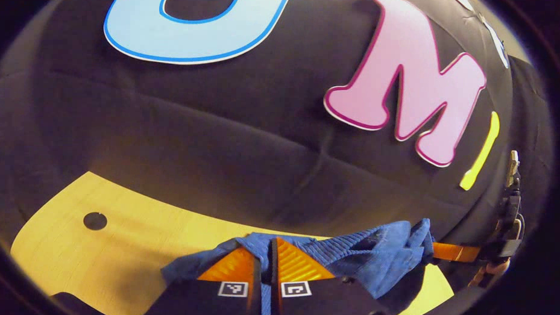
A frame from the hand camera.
**Question:** I'd like to know which is nearer the camera: the surface at (187, 152) or the surface at (365, 104). Use a full sentence.
**Answer:** Between the surface at (187, 152) and the surface at (365, 104), the one more in the foreground is the surface at (365, 104).

**Question:** What distance is the pale wooden table at (120, 247) from the camera at (cm)? Use a full sentence.
**Answer:** Measured from the camera, the pale wooden table at (120, 247) is 23.3 centimeters away.

**Question:** Estimate the distance from the camera to the black cloth wall at (181, 132). (Unit: cm) Use a full sentence.
**Answer:** Relative to the camera, the black cloth wall at (181, 132) sits at a depth of 28.1 centimeters.

**Question:** Measure how far the black cloth wall at (181, 132) and the pale wooden table at (120, 247) are from each other. (Unit: cm) Use a full sentence.
**Answer:** The 3D distance between the black cloth wall at (181, 132) and the pale wooden table at (120, 247) comes to 28.7 centimeters.

**Question:** What's the distance to the surface at (220, 288) from the camera position (cm)? Use a full sentence.
**Answer:** The camera sees the surface at (220, 288) at a depth of 6.0 centimeters.

**Question:** which is deeper the surface at (222, 206) or the surface at (175, 251)
Use a full sentence.
**Answer:** Out of the surface at (222, 206) and the surface at (175, 251), the one further from the camera is the surface at (222, 206).

**Question:** The surface at (249, 186) closer than 24 centimeters to the lens? (yes/no)
**Answer:** no

**Question:** Find the distance between the surface at (340, 220) and the camera. (Unit: cm) Use a full sentence.
**Answer:** The surface at (340, 220) appears at a camera distance of 40.9 centimeters.

